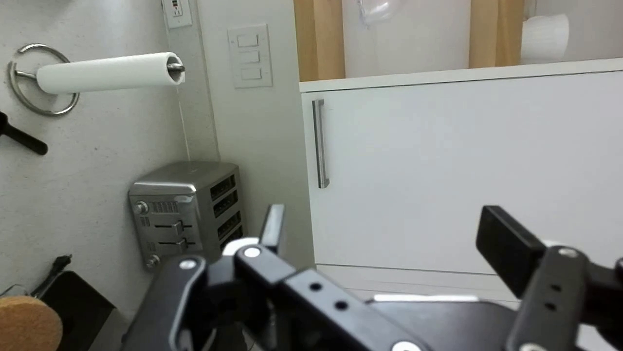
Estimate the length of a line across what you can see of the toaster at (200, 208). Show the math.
True size ≈ 28.8 cm
Edge pixels: (134, 223), (242, 200)
Size in pixels = √((242 − 134)² + (223 − 200)²) = 110 px
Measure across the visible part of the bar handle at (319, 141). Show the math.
True size ≈ 17.1 cm
Edge pixels: (317, 99), (323, 188)
Size in pixels = √((323 − 317)² + (188 − 99)²) = 89 px
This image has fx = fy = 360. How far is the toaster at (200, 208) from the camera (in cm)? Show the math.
Distance from the camera = focal length × true size ÷ size in pixels = 360 × 28.8 ÷ 110 = 94.3 cm
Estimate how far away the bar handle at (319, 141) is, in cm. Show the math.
Distance from the camera = focal length × true size ÷ size in pixels = 360 × 17.1 ÷ 89 = 69.2 cm
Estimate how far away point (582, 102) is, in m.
0.58
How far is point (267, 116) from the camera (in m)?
1.00
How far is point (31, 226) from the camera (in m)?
0.66
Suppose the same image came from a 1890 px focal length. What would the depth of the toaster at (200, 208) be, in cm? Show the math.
Distance from the camera = focal length × true size ÷ size in pixels = 1890 × 28.8 ÷ 110 = 494.8 cm
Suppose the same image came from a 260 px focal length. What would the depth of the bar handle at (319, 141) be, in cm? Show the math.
Distance from the camera = focal length × true size ÷ size in pixels = 260 × 17.1 ÷ 89 = 50.0 cm
